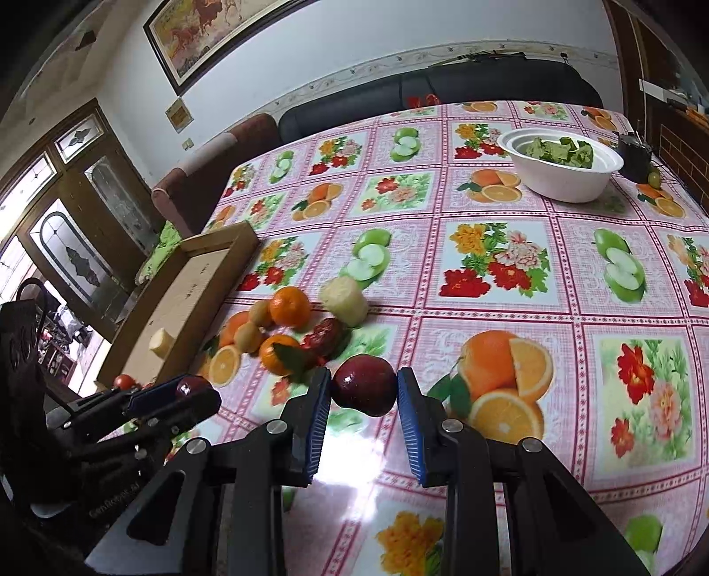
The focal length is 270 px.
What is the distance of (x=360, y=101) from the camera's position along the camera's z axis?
3.796ft

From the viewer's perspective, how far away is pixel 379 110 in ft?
3.78

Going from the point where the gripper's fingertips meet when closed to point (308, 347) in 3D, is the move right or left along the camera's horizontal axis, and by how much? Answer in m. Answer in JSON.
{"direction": "left", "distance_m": 0.041}

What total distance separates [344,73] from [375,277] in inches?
65.87

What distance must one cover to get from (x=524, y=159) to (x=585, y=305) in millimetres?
148

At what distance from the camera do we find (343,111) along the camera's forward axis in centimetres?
121.8

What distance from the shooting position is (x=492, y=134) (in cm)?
32.2

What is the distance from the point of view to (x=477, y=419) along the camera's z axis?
0.465ft

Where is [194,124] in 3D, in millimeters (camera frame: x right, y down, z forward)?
(-1456, -1585, 1662)

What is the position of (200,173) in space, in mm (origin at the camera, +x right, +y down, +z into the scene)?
(-853, -703, 1147)

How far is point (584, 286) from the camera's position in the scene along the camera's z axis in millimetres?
162

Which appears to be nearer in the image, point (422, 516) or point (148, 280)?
point (422, 516)

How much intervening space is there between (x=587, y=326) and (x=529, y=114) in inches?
15.36

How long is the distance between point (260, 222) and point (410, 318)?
0.32 m

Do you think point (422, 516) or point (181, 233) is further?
point (181, 233)

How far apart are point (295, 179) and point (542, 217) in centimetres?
39.8

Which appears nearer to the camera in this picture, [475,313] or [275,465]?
[275,465]

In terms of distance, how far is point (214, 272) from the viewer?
0.29m

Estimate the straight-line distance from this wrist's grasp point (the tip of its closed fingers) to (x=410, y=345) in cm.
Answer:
7.2

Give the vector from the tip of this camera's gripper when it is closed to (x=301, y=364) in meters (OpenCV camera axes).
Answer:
(-0.045, 0.007, 0.066)

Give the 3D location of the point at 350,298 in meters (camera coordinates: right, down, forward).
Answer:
(-0.008, -0.005, 0.203)

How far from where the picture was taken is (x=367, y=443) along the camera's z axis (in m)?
0.16

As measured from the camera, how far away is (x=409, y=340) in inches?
7.66

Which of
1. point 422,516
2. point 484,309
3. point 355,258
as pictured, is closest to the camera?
point 422,516

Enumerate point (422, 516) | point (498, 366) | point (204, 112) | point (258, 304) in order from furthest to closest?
point (204, 112)
point (258, 304)
point (498, 366)
point (422, 516)

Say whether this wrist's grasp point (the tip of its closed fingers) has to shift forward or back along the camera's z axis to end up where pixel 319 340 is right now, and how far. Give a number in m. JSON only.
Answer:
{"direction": "forward", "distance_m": 0.073}

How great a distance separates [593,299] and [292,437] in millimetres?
217
